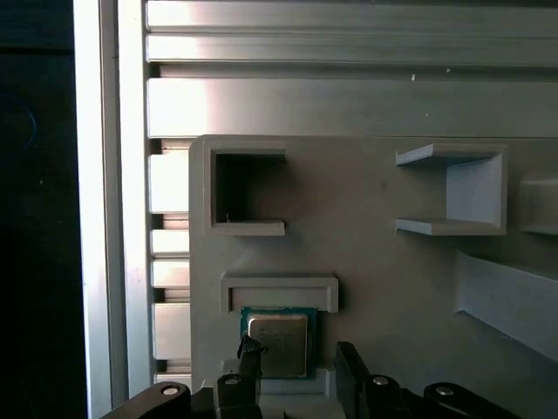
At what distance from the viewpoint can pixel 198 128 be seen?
0.595 ft

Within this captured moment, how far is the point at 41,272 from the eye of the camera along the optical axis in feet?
3.347

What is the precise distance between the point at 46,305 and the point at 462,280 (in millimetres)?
1185

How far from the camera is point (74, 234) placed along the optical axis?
101.7cm

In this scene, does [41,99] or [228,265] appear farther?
[41,99]

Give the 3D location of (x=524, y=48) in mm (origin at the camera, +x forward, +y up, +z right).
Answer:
(186, 90, 134)

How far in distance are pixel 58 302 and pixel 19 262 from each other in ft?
0.544

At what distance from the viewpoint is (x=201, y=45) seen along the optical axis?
0.180 metres

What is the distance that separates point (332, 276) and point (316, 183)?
0.048 m

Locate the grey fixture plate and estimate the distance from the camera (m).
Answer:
(391, 289), 0.183 m

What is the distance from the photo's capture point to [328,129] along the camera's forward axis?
0.183m

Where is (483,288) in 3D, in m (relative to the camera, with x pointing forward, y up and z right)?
(0.164, -0.036, 0.098)

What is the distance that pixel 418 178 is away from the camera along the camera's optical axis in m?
0.181

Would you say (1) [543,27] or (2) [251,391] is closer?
(2) [251,391]

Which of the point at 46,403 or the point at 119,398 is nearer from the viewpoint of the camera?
the point at 119,398

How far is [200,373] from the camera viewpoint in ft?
0.596

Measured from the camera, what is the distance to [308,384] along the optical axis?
173 millimetres

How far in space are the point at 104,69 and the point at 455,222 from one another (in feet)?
0.626
